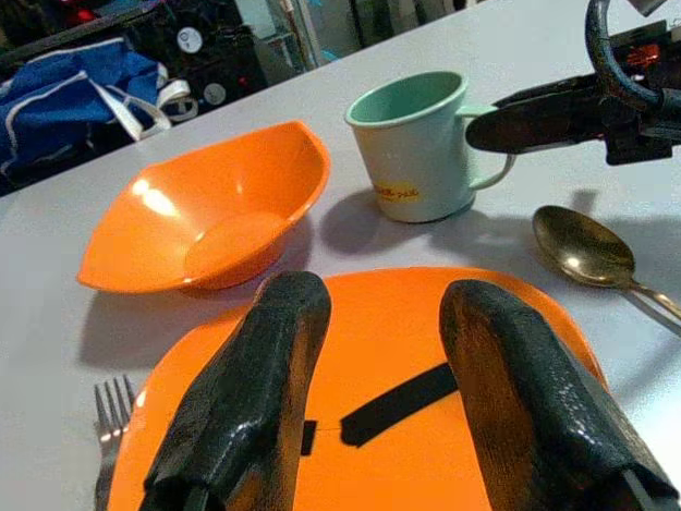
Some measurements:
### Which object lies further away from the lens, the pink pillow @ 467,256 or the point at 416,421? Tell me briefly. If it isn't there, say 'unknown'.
unknown

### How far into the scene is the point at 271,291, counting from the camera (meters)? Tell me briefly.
I'd estimate 0.087 metres.

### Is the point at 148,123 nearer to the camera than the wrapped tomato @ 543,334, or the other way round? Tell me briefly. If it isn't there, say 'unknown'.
unknown

